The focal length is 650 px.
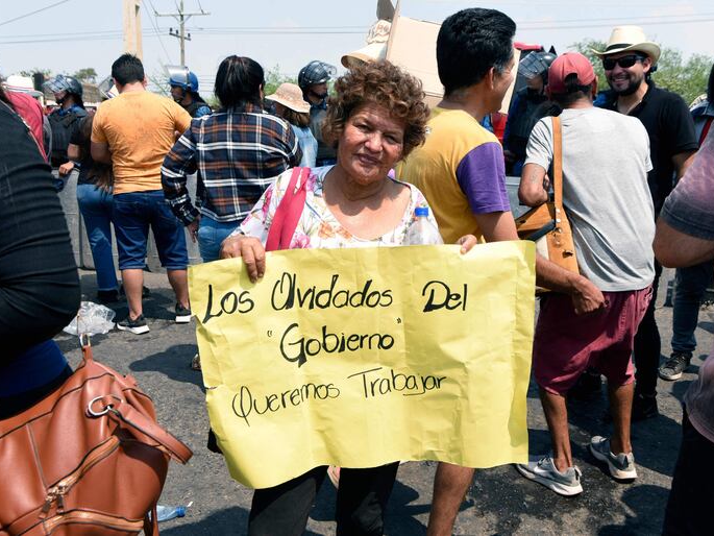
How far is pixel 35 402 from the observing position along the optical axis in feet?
4.64

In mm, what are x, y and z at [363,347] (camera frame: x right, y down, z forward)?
(17, 222, 1819)

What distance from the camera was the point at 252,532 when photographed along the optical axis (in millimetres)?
1888

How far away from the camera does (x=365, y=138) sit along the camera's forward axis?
1937mm

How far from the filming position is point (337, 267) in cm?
177

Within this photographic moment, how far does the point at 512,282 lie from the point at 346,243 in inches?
19.3

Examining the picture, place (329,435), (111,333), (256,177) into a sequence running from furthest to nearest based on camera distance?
(111,333) > (256,177) > (329,435)

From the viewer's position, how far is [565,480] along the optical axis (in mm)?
3092

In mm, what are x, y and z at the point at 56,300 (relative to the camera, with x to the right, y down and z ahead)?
(-599, 65, 1307)

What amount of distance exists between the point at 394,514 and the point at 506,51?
6.61 ft

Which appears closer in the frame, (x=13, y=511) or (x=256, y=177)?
(x=13, y=511)

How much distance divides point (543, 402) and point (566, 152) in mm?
1143

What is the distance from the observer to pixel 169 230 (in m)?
5.34

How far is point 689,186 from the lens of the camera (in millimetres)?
1392

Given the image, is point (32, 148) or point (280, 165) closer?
point (32, 148)

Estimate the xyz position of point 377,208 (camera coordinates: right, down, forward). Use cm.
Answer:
(6, -19, 202)

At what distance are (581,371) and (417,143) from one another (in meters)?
1.51

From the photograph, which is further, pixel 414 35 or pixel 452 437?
pixel 414 35

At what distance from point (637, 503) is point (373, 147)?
7.45 ft

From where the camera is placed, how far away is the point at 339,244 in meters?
1.93

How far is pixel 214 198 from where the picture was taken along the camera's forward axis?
3925 mm

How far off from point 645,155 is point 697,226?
1654 mm

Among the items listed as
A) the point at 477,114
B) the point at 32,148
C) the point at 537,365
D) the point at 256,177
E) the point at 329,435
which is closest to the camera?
the point at 32,148
